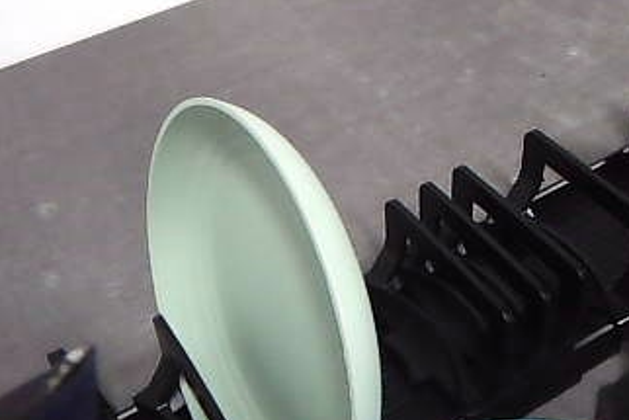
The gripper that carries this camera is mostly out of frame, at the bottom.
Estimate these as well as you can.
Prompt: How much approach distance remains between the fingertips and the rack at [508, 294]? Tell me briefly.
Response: 29.4 cm.

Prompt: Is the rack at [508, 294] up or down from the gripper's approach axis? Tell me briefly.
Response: The gripper should go down.

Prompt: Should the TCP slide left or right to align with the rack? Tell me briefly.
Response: For the rack, it's right.

